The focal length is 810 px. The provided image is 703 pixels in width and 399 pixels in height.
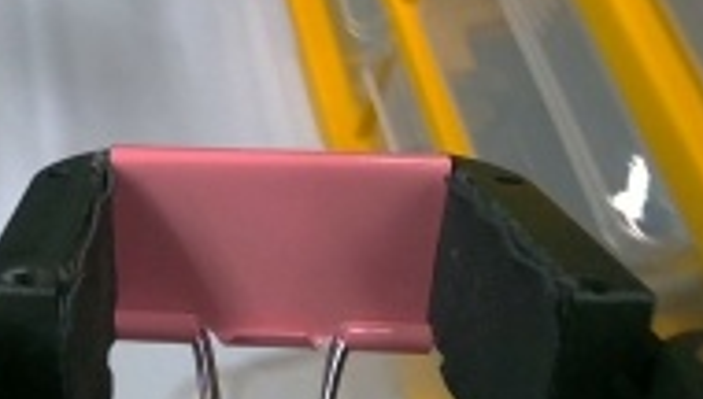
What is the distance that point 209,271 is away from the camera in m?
0.11

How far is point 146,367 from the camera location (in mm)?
326

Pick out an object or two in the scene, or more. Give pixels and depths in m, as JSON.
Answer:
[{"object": "pink clip", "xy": [271, 241], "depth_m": 0.105}]

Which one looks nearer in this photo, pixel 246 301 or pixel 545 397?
pixel 545 397

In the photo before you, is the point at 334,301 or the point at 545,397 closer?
the point at 545,397

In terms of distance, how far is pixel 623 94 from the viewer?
167mm

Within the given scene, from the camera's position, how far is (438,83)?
263 millimetres

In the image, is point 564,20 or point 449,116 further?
point 449,116

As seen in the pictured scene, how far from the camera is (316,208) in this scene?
0.340 feet

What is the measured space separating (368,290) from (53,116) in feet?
0.98

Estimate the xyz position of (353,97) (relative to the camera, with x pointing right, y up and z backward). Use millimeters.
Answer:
(0, 46, -365)

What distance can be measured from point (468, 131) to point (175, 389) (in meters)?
0.16

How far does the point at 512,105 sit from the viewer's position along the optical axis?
22.0 centimetres

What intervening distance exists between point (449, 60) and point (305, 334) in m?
0.16

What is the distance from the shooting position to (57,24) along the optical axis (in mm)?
387

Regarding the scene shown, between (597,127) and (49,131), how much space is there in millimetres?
269

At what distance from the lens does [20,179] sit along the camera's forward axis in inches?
13.76

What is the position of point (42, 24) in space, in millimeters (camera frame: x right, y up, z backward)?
(-156, 90, -385)
